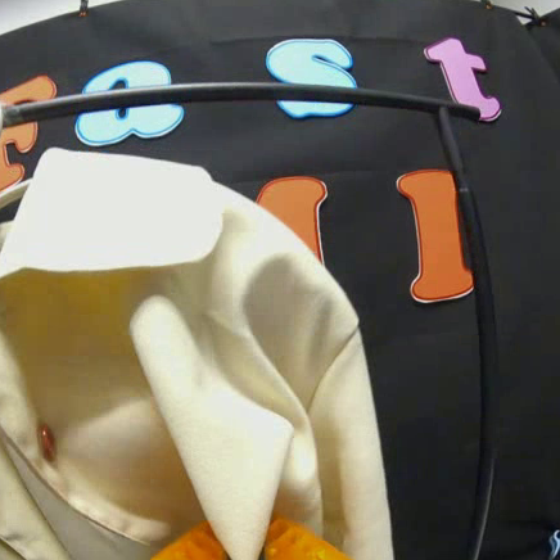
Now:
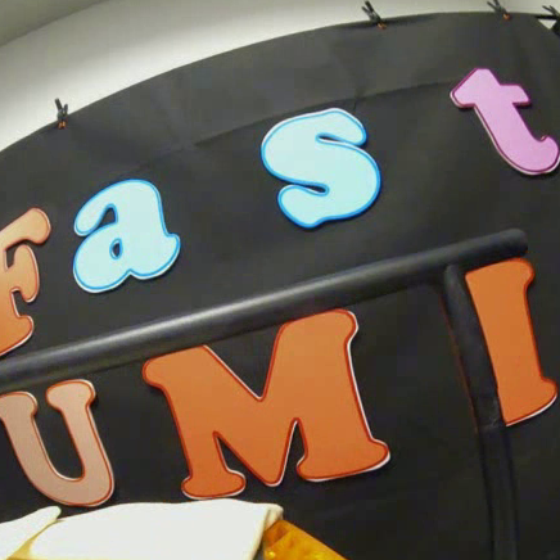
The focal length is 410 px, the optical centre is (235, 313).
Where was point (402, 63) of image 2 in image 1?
[392, 21]
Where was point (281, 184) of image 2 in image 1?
[278, 83]
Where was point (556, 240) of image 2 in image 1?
[489, 170]
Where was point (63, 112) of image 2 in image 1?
[85, 5]
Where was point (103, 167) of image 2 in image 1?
[119, 49]
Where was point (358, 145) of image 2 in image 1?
[345, 69]
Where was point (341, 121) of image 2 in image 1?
[334, 49]
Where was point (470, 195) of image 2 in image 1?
[426, 123]
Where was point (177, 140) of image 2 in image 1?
[193, 38]
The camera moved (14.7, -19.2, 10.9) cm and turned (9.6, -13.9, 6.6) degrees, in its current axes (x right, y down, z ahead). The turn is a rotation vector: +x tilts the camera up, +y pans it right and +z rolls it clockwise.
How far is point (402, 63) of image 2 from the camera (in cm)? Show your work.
Same point in image 1: (392, 21)
Lens distortion: too large to triangulate
Estimated depth ≈ 69.6 cm
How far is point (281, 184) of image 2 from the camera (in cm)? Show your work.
Same point in image 1: (278, 83)
Lens distortion: too large to triangulate
Estimated depth ≈ 72.1 cm
